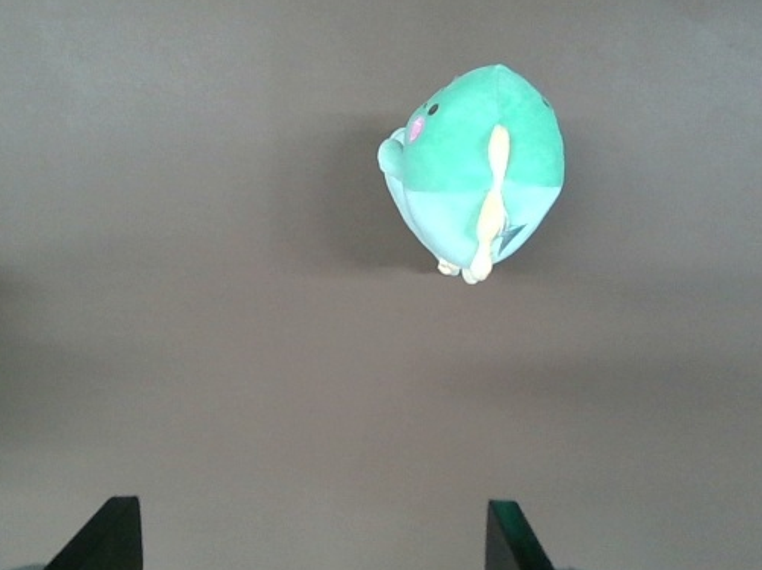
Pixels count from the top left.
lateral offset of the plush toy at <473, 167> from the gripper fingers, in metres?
0.081 meters to the right
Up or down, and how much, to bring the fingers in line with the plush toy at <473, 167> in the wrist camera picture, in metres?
0.116 meters up
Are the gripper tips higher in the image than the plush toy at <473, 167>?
no
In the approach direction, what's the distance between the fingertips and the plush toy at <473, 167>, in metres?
0.198 meters
